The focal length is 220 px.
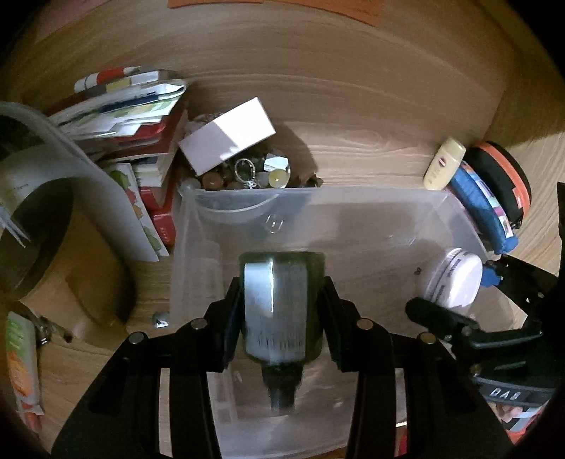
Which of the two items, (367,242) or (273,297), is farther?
(367,242)

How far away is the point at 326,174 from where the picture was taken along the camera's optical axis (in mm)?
291

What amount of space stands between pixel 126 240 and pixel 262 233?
0.413ft

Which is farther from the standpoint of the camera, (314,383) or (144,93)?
(314,383)

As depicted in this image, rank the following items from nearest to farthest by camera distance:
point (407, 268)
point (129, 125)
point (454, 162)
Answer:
1. point (129, 125)
2. point (407, 268)
3. point (454, 162)

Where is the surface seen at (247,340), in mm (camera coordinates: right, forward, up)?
(-16, 87, -51)

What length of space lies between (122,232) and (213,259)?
85mm

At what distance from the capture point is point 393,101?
214 millimetres

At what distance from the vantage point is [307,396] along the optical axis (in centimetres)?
12.7

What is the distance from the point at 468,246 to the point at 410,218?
0.075 m

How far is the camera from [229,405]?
0.380 feet

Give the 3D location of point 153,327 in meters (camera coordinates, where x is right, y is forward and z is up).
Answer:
(-0.109, 0.145, -0.083)

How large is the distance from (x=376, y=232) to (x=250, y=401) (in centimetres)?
20.3

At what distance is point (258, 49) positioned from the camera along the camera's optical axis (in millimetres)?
152

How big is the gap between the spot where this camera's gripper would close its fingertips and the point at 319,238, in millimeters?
93

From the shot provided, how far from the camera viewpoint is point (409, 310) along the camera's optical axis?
118 mm

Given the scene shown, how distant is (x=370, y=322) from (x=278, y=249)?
13.6 centimetres

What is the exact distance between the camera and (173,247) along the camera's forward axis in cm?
19.2

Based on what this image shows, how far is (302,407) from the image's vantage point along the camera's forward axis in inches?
4.73

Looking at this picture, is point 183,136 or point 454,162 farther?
point 454,162

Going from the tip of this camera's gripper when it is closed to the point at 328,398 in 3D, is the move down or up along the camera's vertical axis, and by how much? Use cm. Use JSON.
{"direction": "down", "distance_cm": 9.6}

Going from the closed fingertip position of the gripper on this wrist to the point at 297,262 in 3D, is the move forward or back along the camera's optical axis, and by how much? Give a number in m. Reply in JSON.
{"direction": "back", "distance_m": 0.036}

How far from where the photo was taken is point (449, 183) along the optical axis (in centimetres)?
28.3

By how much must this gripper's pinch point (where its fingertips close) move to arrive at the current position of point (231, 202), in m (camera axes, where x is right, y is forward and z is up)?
(-0.037, 0.022, 0.053)

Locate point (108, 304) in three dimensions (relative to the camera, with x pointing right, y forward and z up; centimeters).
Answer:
(-12.5, 11.2, -5.5)

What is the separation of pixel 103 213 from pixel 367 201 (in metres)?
0.213

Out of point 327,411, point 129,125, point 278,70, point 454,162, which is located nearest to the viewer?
point 129,125
